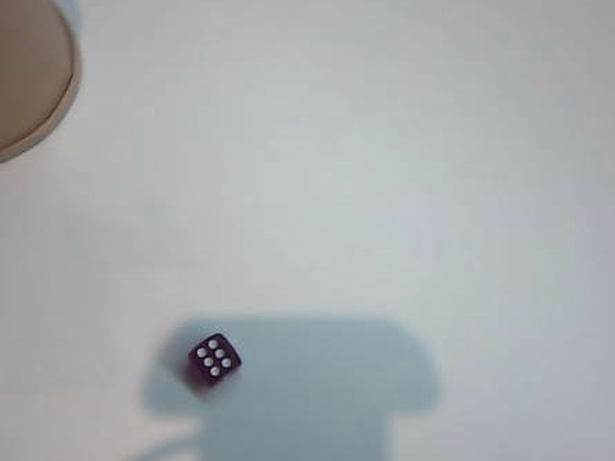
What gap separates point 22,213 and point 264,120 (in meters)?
0.085

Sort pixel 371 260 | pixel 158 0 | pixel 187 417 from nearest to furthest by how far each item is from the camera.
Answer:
pixel 187 417 < pixel 371 260 < pixel 158 0

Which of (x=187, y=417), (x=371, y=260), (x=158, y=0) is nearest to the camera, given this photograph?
(x=187, y=417)

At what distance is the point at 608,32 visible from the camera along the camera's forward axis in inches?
9.82

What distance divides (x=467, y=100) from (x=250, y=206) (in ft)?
0.296

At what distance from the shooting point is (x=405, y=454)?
0.189 meters

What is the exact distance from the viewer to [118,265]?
0.648 feet

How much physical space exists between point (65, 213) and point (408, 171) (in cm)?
11.5

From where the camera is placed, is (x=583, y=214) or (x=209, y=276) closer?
(x=209, y=276)

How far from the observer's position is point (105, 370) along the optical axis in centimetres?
18.7

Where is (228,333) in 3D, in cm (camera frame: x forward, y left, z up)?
(19.5, 2.5, -3.2)

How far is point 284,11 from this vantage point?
23.5 cm

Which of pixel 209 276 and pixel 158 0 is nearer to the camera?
pixel 209 276

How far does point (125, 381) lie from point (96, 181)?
0.066 meters

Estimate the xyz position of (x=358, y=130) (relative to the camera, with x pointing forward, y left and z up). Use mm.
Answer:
(223, -18, 35)

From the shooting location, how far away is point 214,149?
0.214 m

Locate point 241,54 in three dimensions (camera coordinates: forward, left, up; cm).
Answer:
(22.7, 2.4, 6.4)

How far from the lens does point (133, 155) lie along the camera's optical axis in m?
0.210

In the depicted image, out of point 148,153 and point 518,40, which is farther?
point 518,40

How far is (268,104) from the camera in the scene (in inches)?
8.75

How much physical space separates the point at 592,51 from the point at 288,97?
120 mm

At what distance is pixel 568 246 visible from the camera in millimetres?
218

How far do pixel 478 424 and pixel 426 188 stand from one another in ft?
0.260
